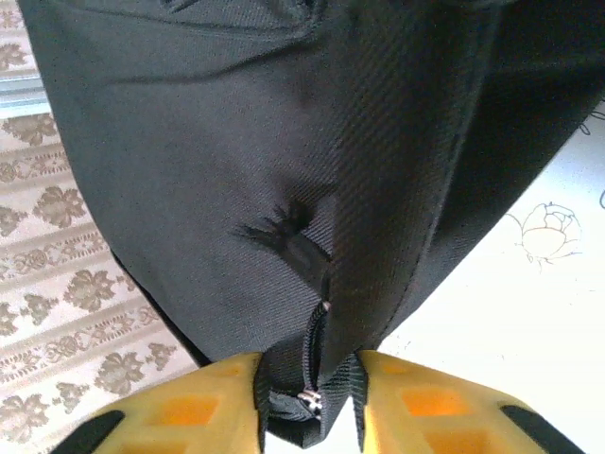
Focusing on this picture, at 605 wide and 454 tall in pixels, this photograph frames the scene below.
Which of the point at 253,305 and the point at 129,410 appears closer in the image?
the point at 129,410

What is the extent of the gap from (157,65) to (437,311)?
0.510 feet

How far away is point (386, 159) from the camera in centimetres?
6.9

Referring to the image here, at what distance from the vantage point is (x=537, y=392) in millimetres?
131

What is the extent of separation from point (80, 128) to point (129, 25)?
0.096m

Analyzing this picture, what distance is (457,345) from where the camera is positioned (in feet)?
0.518

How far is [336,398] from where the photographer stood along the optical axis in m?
0.114

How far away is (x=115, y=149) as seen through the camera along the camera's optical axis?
0.195 meters

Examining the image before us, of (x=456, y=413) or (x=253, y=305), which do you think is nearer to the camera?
(x=456, y=413)

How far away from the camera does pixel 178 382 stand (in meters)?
0.073

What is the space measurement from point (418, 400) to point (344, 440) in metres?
0.263

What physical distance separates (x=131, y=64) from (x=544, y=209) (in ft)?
0.541

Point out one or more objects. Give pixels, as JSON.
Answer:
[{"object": "zip", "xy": [316, 351]}]

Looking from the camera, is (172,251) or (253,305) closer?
(253,305)

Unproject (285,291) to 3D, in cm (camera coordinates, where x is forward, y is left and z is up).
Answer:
(13.2, 0.7, -2.3)

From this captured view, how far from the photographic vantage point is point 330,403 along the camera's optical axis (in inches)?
4.54

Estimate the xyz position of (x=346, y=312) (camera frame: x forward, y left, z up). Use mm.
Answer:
(83, -9, -19)

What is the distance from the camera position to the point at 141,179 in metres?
0.188
